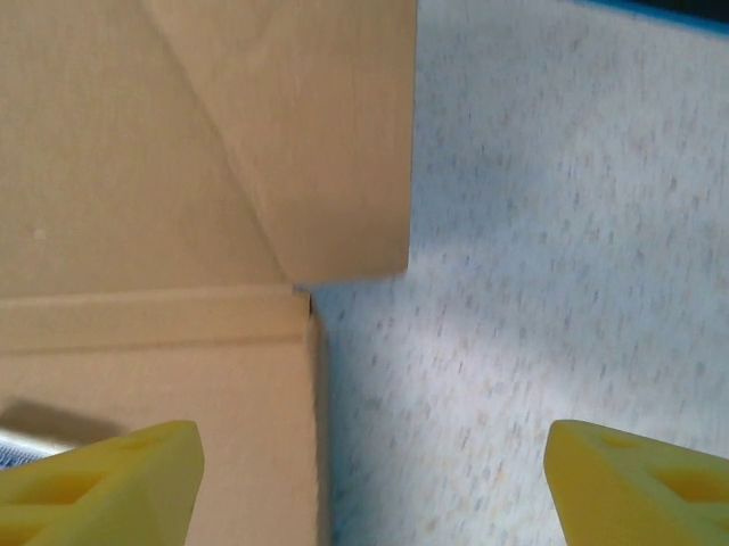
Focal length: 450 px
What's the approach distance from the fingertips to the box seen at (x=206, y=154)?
About 1.9 in.

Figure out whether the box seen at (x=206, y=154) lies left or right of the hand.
Left.

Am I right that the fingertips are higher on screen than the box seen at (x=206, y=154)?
No.

